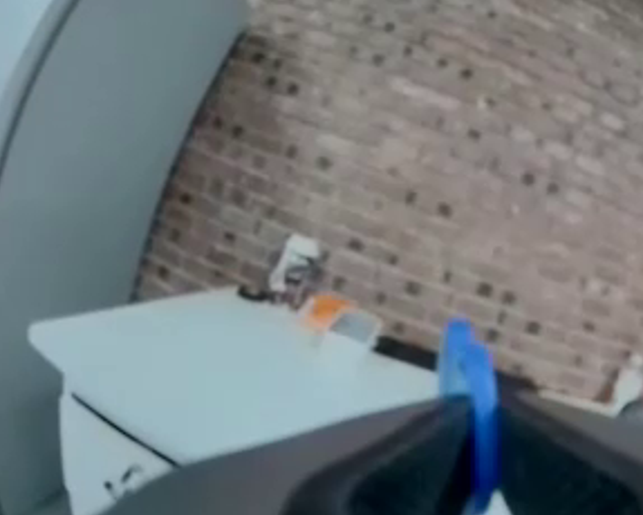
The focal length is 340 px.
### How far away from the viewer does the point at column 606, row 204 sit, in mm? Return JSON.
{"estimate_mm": 725}

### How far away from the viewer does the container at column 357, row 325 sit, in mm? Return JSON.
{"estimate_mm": 780}

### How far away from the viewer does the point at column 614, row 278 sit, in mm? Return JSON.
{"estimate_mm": 725}

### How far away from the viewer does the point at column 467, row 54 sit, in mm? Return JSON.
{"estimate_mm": 830}

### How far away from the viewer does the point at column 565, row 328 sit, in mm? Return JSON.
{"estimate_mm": 775}

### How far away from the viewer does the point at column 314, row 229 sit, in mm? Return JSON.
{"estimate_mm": 959}

